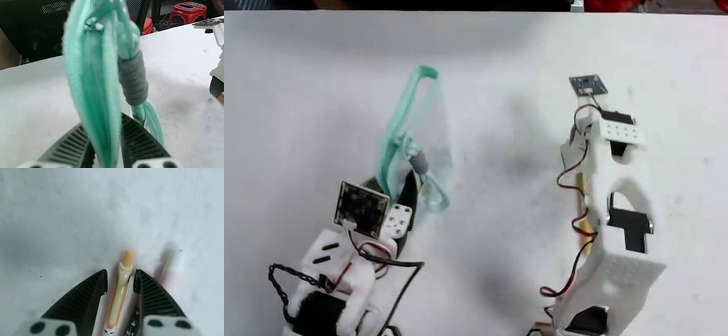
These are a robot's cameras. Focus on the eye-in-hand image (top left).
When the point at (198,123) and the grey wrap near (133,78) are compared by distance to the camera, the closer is the grey wrap near (133,78).
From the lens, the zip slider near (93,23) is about 0.090 m away.
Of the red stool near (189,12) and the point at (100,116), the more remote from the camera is the red stool near (189,12).
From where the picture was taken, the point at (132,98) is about 0.127 m away.
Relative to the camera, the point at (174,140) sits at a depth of 0.246 m.
